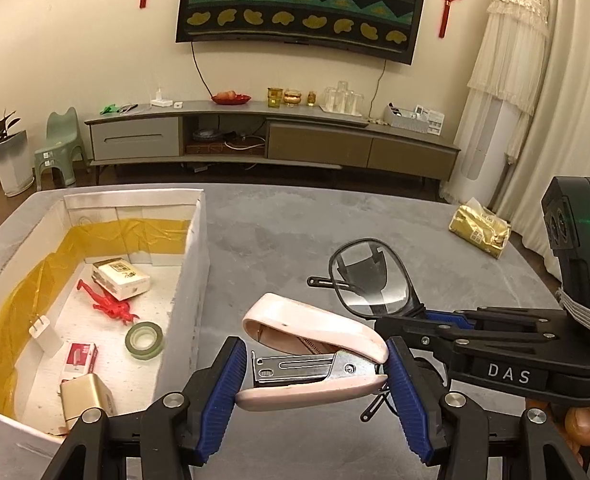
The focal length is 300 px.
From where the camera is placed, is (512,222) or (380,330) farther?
(512,222)

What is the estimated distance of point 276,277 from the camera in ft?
1.36

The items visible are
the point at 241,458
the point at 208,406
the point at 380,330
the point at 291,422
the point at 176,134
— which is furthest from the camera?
the point at 176,134

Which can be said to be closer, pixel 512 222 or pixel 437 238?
pixel 437 238

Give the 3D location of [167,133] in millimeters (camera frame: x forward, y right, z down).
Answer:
(1461, -710, -601)

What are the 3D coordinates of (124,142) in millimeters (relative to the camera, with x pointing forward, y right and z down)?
(1451, -997, -587)

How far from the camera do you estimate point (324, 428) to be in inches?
9.49

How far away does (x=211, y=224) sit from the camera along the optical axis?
51.0 centimetres

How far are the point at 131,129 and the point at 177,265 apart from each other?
4.695ft

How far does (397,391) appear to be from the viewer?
0.286 ft

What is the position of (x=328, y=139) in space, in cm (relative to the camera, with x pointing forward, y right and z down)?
(153.2, 17.4, -54.9)

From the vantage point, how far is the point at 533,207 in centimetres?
144.0

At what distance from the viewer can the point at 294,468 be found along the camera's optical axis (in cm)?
20.5

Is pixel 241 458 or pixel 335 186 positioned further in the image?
pixel 335 186

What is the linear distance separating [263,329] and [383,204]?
58.7 cm

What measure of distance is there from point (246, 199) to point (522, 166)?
6.079 feet

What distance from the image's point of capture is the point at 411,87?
1.68 metres

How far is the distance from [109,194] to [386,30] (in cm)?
176.3

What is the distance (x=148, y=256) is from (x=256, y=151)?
1330 mm

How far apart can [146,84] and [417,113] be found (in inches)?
70.52

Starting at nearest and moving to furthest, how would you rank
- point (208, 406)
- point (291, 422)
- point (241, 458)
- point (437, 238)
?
1. point (208, 406)
2. point (241, 458)
3. point (291, 422)
4. point (437, 238)

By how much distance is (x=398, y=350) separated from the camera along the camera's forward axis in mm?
98

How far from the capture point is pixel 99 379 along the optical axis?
0.694 ft
